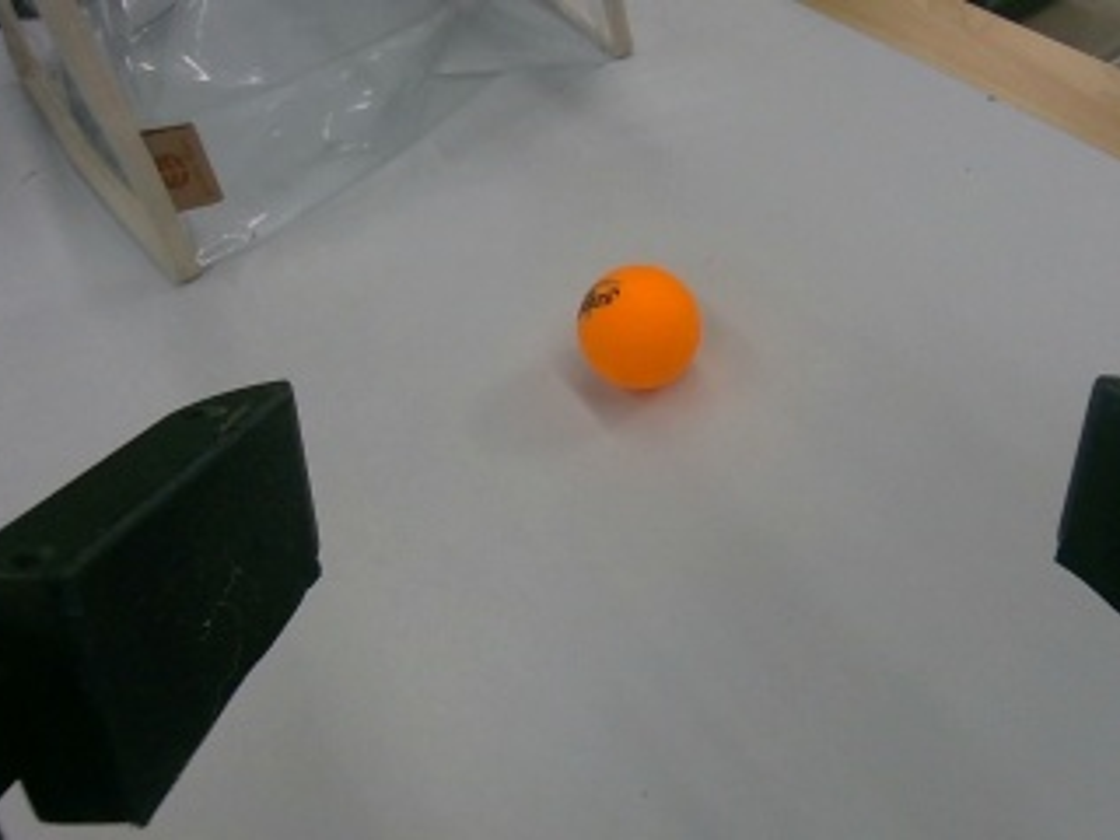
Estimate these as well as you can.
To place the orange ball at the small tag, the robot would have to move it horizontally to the left in the image.
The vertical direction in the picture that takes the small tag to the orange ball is down.
